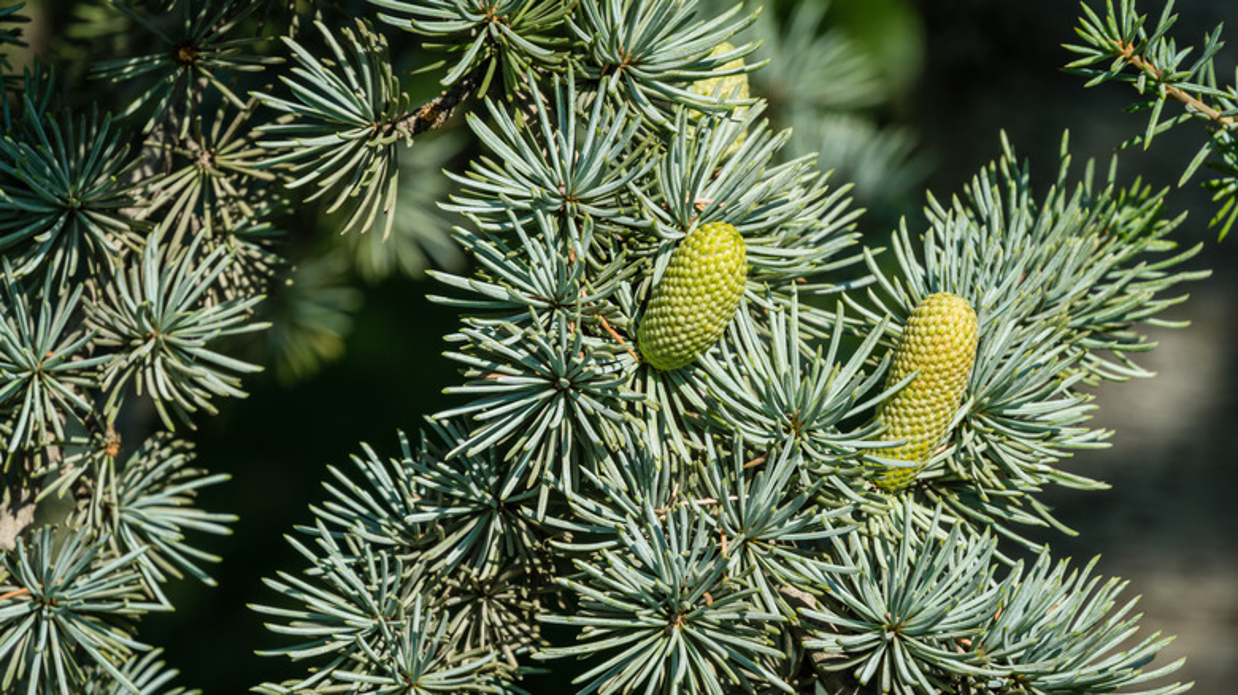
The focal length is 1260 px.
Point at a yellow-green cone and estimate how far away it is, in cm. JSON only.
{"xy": [929, 387], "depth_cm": 21.7}
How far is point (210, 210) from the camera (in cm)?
25.9
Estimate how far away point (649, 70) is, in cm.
22.0
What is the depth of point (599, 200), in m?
0.216
